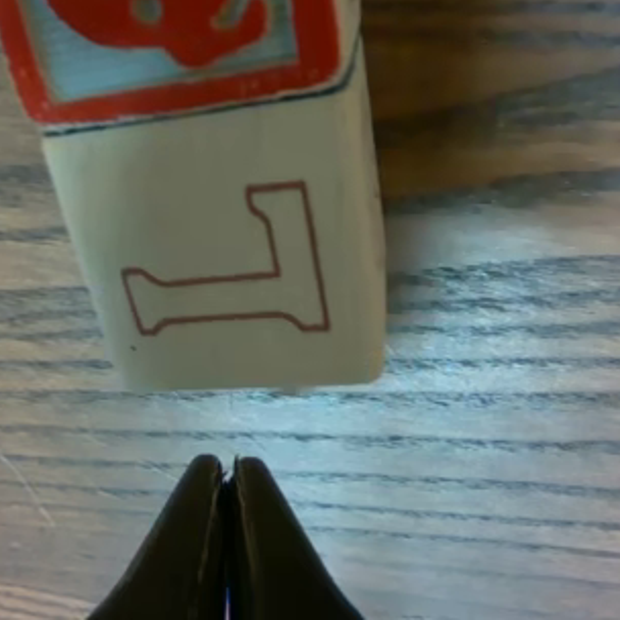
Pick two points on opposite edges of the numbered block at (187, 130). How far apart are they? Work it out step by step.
Real size ≈ 3.0 cm
Edges: (45, 146), (367, 112)
Size in the image = √((367 - 45)² + (146 - 112)²) = 324 px
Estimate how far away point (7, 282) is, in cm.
11.1
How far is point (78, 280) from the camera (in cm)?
10.7
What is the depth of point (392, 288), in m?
0.10
